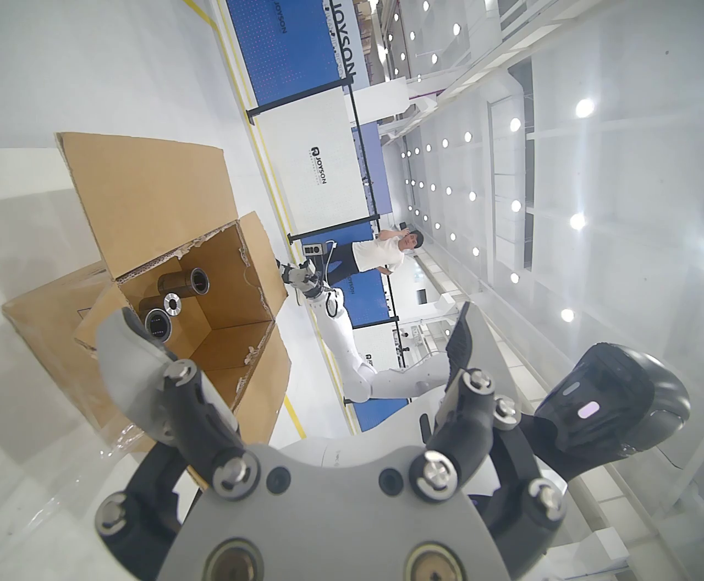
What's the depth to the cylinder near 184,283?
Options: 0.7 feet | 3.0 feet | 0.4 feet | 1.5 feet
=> 1.5 feet
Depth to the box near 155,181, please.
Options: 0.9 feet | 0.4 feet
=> 0.9 feet
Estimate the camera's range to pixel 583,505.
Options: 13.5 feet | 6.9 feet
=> 13.5 feet
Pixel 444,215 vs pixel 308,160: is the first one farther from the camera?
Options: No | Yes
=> Yes
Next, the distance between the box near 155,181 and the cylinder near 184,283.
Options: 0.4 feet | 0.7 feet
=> 0.7 feet
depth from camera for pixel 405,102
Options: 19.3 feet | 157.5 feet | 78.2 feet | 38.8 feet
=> 19.3 feet
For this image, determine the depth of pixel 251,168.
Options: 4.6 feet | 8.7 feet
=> 8.7 feet
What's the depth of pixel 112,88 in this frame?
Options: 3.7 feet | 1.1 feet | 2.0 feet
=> 3.7 feet
